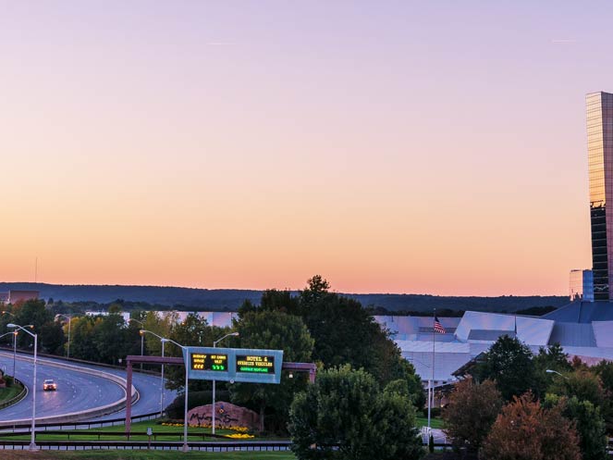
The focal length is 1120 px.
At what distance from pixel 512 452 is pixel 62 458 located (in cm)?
2716

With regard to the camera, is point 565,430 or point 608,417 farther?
point 608,417

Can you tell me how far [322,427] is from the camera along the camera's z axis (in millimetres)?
69508

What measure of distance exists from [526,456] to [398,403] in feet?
30.2

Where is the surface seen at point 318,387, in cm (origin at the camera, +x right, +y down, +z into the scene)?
(76, 998, 7069)

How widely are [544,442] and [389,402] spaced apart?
9967mm

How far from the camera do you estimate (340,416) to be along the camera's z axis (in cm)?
6889

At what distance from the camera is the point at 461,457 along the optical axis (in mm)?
77670

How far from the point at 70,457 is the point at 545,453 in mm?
28804

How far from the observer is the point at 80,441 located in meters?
73.8

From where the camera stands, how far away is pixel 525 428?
65.1 meters

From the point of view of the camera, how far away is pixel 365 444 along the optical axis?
6885 cm

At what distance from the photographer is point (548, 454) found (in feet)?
214

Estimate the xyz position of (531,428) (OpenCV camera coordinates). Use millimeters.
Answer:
(13035, 11565, 64945)

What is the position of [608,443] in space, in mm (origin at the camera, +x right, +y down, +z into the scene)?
(20754, 14700, 76898)

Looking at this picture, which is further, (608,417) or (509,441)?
(608,417)

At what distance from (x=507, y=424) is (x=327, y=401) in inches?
433

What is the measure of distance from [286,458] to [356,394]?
9.03 m

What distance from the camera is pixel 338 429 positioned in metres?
69.4

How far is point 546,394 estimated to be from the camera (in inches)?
2801
